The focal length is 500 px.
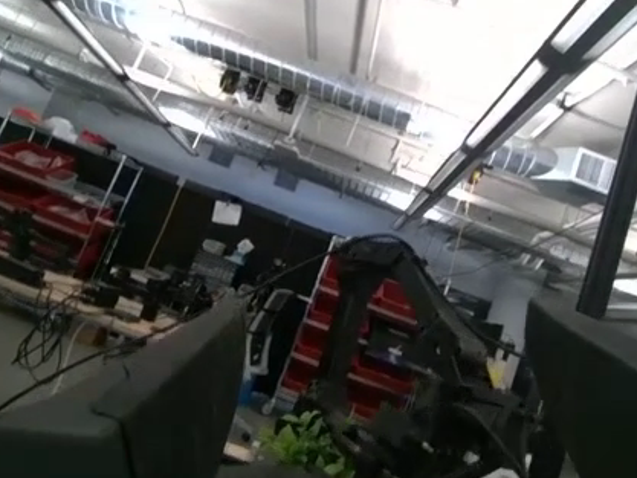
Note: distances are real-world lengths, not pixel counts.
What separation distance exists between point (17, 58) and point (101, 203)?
1.620m

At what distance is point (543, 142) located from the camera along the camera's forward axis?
12.815 feet

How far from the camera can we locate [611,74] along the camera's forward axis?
112.98 inches

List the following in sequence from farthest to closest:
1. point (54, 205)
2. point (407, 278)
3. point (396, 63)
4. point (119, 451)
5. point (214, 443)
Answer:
1. point (54, 205)
2. point (396, 63)
3. point (407, 278)
4. point (214, 443)
5. point (119, 451)

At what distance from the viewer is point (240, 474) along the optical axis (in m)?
0.426

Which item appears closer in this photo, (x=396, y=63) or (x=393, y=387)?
(x=396, y=63)

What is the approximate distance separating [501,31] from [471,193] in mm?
2038

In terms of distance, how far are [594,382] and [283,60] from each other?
4.020 m

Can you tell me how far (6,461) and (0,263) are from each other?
2.476 metres

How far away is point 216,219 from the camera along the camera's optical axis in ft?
17.712

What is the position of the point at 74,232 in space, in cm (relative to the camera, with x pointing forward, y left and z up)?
(504.7, 242.2, 6.0)

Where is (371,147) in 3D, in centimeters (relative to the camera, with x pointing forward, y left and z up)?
(480.4, -52.8, 89.1)

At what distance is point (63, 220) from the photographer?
5.048 m

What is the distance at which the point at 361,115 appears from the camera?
4.051 metres

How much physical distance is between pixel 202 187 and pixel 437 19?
320.9cm

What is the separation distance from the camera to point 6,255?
228.0 centimetres

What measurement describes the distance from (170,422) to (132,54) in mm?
5091

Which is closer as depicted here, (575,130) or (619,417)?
(619,417)

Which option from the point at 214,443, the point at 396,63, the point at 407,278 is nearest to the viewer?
the point at 214,443

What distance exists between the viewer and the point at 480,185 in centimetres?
480.1

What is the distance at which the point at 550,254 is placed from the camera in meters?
5.135

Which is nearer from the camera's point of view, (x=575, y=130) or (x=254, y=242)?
(x=575, y=130)

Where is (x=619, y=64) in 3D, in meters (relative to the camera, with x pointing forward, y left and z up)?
(2.843, -1.803, 1.043)
